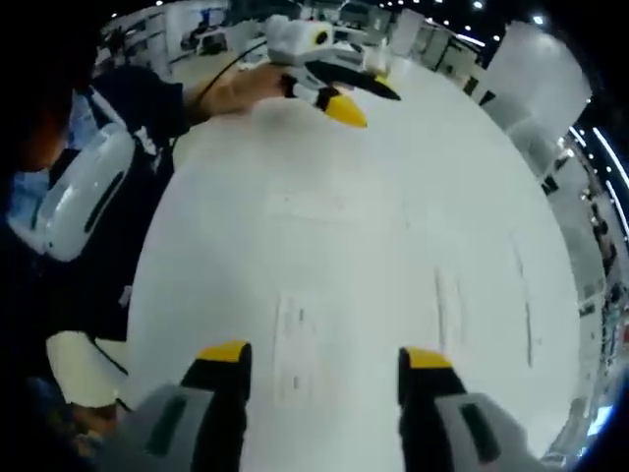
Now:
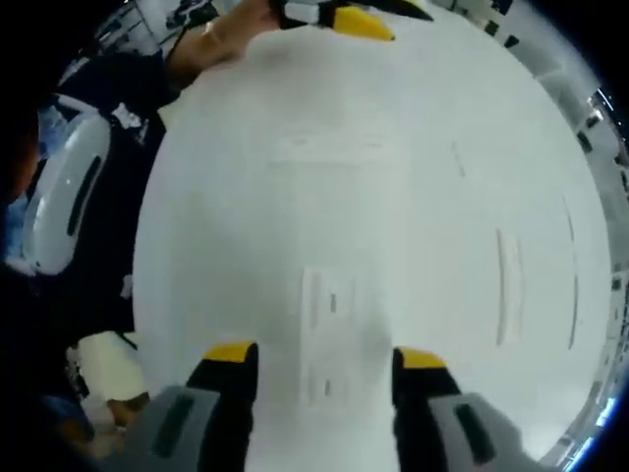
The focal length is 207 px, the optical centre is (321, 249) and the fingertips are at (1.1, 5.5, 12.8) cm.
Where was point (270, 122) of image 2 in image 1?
[266, 177]
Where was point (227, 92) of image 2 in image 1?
[234, 142]
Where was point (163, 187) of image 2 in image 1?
[170, 212]
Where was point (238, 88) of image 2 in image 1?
[243, 141]
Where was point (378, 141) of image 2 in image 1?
[348, 203]
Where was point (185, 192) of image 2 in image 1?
[191, 221]
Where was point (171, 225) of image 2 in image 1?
[175, 246]
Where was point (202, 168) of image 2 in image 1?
[208, 204]
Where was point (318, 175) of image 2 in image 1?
[299, 224]
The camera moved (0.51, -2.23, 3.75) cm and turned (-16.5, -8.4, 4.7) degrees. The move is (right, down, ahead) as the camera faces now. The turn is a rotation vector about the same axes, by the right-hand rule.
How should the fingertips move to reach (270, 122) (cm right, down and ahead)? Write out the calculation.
Same point in image 1: (266, 177)
Lens distortion: too large to triangulate
Depth by eye ≈ 14.4 cm
Right of the camera ≈ -4.2 cm
Down from the camera ≈ -10.5 cm
From the fingertips = (right, down, depth) − fingertips = (-4.2, -10.5, 14.4) − (1.1, 5.5, 12.8) = (-5.3, -16.0, 1.6) cm
If I closed now, would that point be between the fingertips? no
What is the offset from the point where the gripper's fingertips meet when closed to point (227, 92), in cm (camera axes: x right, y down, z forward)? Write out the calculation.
Same point in image 1: (234, 142)
Lens distortion: too large to triangulate
Depth by eye ≈ 15.5 cm
Right of the camera ≈ -9.9 cm
Down from the camera ≈ -16.5 cm
From the fingertips = (right, down, depth) − fingertips = (-9.9, -16.5, 15.5) − (1.1, 5.5, 12.8) = (-11.0, -22.0, 2.7) cm
If I closed now, would that point be between the fingertips? no
